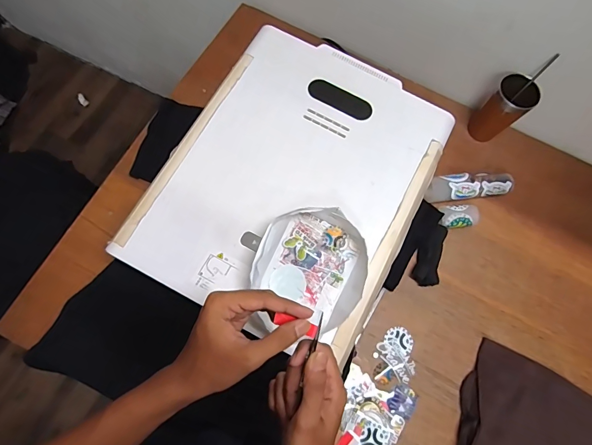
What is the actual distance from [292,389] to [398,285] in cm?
42.7

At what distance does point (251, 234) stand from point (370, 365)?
0.35m

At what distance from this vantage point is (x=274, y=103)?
25.95 inches

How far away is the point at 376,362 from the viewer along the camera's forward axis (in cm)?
70.4

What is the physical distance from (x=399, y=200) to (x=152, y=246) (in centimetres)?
40.1

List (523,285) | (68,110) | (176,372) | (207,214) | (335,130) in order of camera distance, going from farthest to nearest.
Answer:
1. (68,110)
2. (523,285)
3. (335,130)
4. (207,214)
5. (176,372)

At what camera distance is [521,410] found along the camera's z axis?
68.5 cm

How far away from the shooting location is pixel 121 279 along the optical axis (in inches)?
24.98

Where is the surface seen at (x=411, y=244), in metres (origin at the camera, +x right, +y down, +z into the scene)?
(0.238, 0.046, 0.764)

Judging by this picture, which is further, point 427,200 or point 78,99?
point 78,99

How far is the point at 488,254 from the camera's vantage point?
0.78m

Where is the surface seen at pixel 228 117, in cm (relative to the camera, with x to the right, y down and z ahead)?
(-11.6, -18.1, 64.0)

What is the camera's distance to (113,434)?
331mm

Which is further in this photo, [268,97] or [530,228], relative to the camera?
[530,228]

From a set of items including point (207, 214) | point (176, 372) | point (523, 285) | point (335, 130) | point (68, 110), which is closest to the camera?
point (176, 372)

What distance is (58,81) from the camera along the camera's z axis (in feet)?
5.70

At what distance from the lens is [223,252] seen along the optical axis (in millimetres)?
576

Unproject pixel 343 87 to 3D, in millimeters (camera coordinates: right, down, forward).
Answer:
(86, -245, 676)

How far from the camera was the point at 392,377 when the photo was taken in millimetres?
698

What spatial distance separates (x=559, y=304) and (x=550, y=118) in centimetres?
55.8

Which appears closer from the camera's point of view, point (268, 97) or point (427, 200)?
point (268, 97)

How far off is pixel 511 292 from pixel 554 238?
167 millimetres

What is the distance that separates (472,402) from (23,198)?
1.03 meters
